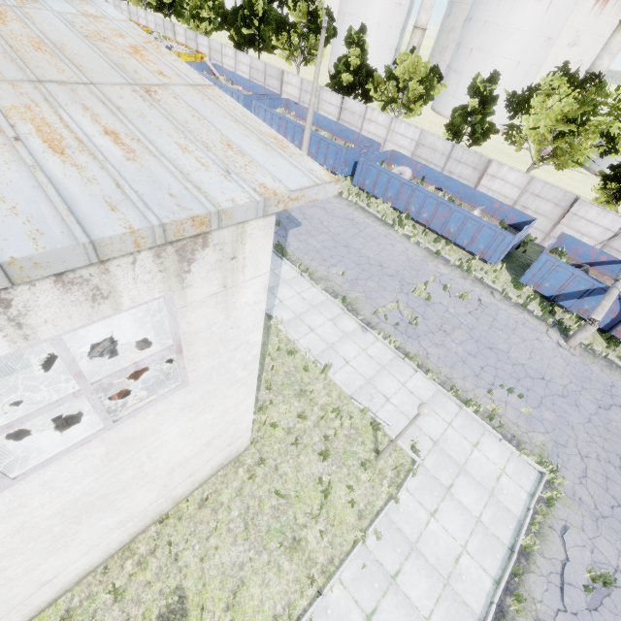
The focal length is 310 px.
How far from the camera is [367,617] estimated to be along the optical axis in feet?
23.3

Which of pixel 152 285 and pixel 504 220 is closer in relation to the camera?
pixel 152 285

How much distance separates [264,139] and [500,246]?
18647 mm

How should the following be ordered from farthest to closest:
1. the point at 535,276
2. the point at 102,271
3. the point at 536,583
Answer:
the point at 535,276
the point at 536,583
the point at 102,271

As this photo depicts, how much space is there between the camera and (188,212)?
263 centimetres

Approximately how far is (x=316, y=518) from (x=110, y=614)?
4701 mm

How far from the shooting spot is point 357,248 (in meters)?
17.9

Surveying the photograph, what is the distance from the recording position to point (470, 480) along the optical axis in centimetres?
972

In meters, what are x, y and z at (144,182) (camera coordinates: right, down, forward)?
(-1.47, -1.12, 2.74)

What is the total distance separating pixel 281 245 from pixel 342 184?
1092cm

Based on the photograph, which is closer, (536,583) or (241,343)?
(241,343)

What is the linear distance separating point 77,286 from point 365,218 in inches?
779

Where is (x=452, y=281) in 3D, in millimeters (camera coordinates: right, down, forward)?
(7940, -1599, 17344)

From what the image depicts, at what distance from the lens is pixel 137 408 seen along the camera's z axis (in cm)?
450

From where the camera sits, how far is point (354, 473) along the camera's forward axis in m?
9.23

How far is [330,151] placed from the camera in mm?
24219

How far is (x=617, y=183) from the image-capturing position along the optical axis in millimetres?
19312

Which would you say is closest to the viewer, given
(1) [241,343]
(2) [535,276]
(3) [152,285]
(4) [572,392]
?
(3) [152,285]

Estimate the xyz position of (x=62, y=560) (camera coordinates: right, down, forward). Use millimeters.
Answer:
(-4416, 4451, 5531)

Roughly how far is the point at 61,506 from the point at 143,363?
8.83 ft

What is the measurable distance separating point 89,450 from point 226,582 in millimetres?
5287

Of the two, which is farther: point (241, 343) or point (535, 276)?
point (535, 276)

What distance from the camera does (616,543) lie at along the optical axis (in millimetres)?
9195
